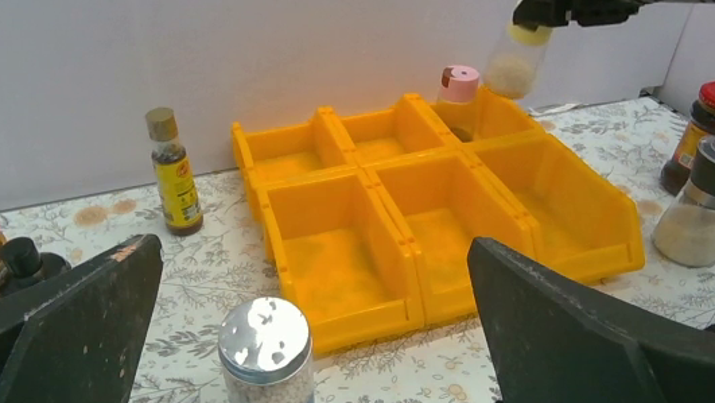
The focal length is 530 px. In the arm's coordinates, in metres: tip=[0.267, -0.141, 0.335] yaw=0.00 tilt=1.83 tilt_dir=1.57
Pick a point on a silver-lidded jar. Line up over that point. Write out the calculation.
Silver-lidded jar: at (265, 338)
Spot straight below the gripper: below the picture
Offset right in the picture ≈ -0.031 m
Offset up in the picture ≈ 0.097 m
Picture right, in the arm's axes = (cos(yaw), sin(yaw)) = (cos(0.00), sin(0.00)) = (1.000, 0.000)
Picture up, in the arm's axes = (-sin(yaw), cos(yaw)) = (0.000, 1.000)
Move = offset right * picture right + offset up * picture up = -0.031 * (1.000, 0.000) + 0.097 * (0.000, 1.000) = (-0.031, 0.097) m
Target = tip + move = (0.267, -0.141) + (-0.031, 0.097) = (0.236, -0.044) m
Length of the move = sqrt((-0.031)^2 + 0.097^2) = 0.102 m
Lined up before the move (within 0.02 m)? 0.102 >= 0.02, so no
